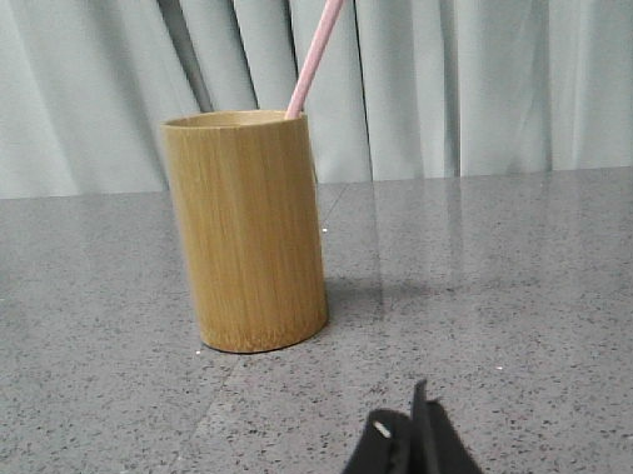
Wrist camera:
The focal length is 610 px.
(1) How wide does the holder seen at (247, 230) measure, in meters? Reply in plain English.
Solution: From the image, the width of the holder seen at (247, 230) is estimated at 0.077 m.
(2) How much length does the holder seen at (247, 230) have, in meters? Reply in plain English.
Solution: At its longest, the holder seen at (247, 230) measures roughly 0.151 m.
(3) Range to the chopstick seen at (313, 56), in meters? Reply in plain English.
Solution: The distance between the lens and the chopstick seen at (313, 56) is 0.335 m.
